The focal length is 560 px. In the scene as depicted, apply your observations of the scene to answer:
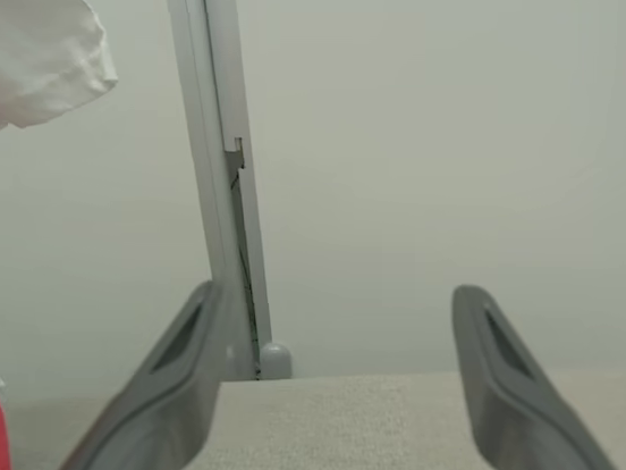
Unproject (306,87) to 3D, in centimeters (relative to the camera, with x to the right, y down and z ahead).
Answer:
(-0.6, -15.7, 60.3)

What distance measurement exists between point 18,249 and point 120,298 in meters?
0.131

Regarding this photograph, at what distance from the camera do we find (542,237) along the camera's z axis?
2.064 feet

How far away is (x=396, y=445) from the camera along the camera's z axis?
0.322 meters

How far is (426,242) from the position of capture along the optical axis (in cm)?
64.2

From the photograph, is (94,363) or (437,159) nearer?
(437,159)

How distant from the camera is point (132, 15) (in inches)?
23.48

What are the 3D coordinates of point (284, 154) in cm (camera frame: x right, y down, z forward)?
(-3.2, -8.9, 62.6)

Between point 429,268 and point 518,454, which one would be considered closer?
point 518,454

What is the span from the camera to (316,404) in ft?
1.248

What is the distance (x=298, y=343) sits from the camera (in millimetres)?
698

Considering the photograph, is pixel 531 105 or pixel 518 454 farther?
pixel 531 105

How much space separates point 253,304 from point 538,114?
0.399 meters

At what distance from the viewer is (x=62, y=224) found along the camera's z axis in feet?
2.197

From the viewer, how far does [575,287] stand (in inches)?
25.33

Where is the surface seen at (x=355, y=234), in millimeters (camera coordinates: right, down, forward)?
(50, -1, 647)

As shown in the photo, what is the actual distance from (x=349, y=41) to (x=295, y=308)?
31.2 cm

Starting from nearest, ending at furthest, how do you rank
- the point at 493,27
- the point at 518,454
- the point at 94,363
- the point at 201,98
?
the point at 518,454 < the point at 493,27 < the point at 201,98 < the point at 94,363

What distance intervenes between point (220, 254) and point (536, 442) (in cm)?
61.8

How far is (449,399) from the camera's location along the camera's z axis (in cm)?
37.1

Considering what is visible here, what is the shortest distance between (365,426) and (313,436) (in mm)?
35

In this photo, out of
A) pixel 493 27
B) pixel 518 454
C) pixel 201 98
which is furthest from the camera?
pixel 201 98

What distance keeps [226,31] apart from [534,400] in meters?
0.583
